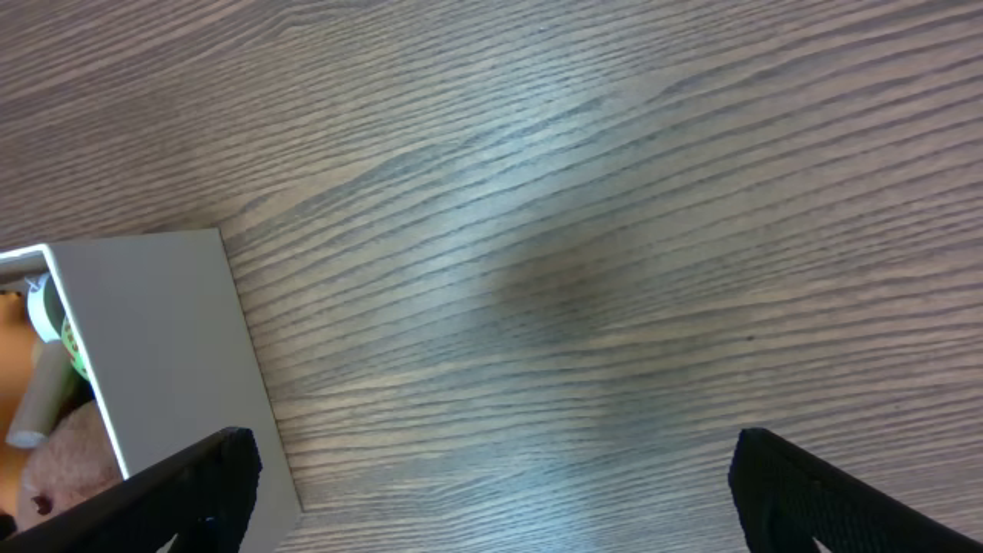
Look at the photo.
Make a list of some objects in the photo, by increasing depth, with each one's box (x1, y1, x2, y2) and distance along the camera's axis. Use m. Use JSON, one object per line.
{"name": "brown plush toy", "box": [15, 401, 121, 531], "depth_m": 0.222}
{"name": "white box", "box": [0, 230, 300, 553], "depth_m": 0.230}

